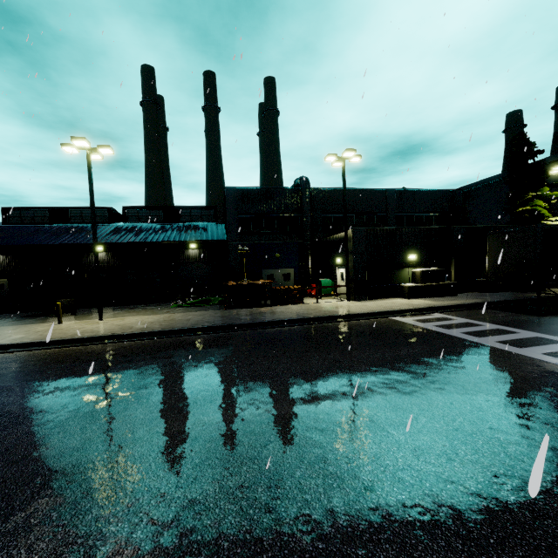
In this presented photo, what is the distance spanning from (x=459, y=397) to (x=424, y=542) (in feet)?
12.1

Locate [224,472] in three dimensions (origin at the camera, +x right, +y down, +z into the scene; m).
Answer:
(-0.76, 2.72, 3.91)

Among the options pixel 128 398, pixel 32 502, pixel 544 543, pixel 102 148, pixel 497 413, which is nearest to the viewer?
pixel 544 543

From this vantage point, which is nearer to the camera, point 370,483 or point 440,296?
point 370,483

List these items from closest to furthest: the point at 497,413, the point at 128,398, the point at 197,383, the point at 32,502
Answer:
the point at 32,502 < the point at 497,413 < the point at 128,398 < the point at 197,383

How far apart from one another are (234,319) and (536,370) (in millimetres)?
11525

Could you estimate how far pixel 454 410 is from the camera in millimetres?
5254

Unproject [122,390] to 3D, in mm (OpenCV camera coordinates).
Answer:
(-3870, 2749, 6898)

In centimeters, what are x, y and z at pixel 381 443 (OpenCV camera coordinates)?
(161, 259, 439)

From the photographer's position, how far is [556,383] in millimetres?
6156

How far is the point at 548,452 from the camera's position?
4.00 metres

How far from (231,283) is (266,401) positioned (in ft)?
44.0

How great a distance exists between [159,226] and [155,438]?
2870cm

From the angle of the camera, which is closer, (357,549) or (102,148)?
(357,549)

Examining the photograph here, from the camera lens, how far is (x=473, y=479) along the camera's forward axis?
359cm

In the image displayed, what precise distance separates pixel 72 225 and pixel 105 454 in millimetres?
32004

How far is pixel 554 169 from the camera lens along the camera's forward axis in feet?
77.5

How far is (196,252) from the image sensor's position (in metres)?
31.7

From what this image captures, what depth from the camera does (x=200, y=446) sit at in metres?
4.52

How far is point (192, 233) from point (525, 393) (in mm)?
27097

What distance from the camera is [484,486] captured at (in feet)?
11.4

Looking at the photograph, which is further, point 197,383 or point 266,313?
point 266,313

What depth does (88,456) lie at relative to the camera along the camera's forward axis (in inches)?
174
